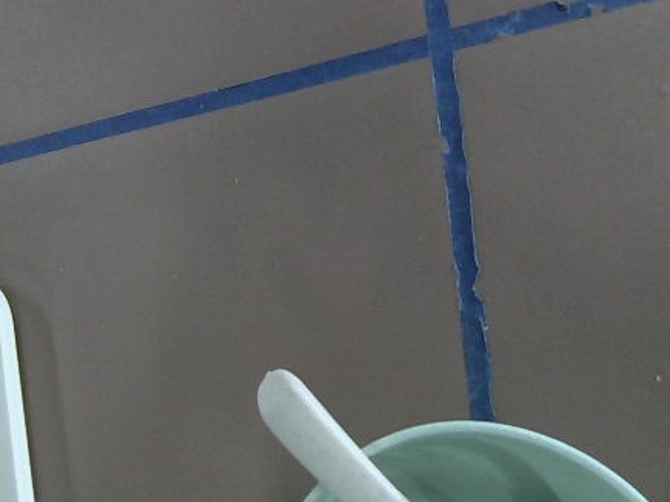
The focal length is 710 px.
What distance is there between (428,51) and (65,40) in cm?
19.5

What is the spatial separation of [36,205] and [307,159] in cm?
14.9

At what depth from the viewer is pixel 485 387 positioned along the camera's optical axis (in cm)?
26.7

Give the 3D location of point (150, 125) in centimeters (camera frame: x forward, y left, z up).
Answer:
(34.7, 8.8, 6.0)

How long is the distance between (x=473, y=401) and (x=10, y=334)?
0.227m

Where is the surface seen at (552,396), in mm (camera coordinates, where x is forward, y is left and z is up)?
(258, -80, -54)

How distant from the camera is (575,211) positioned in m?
0.266

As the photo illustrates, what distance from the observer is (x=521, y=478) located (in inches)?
9.27

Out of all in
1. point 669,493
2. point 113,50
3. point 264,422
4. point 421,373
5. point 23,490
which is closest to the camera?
point 669,493

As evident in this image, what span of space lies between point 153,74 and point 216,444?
178 millimetres

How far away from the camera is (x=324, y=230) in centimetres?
30.4

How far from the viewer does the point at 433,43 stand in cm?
29.8

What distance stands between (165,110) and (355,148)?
0.100m

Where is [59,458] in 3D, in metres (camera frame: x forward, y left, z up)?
(0.335, 0.129, -0.097)

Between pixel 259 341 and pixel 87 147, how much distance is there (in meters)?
0.138

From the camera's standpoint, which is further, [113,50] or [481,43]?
[113,50]

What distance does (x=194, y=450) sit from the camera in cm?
31.0

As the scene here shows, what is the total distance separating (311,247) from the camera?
30.5 cm

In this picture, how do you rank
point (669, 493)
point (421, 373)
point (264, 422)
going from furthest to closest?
point (264, 422)
point (421, 373)
point (669, 493)

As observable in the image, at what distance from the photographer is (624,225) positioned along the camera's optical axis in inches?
10.16

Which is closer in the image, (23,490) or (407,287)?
(407,287)

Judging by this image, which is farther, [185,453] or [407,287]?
[185,453]

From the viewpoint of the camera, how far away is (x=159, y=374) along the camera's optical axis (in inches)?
12.71
